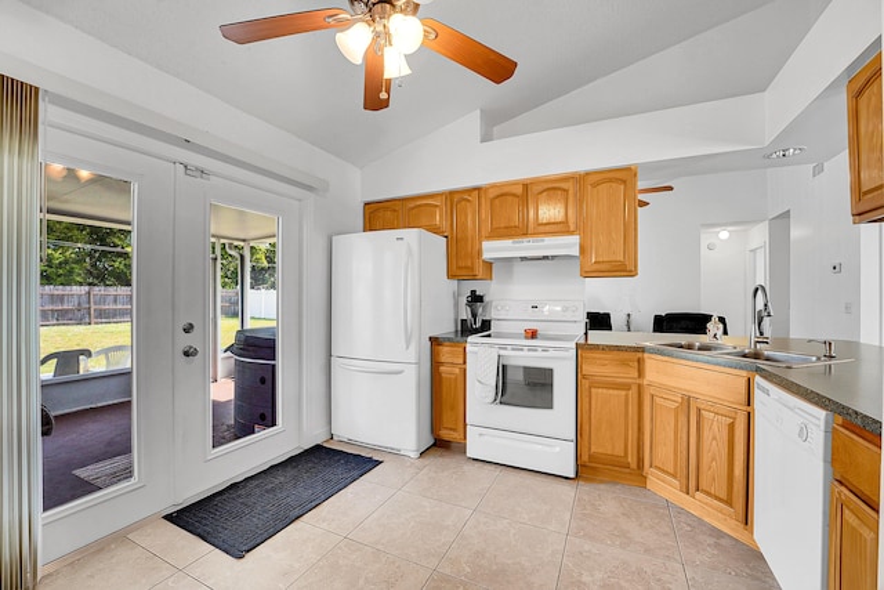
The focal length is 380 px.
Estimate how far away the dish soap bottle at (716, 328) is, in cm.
241.4
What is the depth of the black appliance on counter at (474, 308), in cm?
334.2
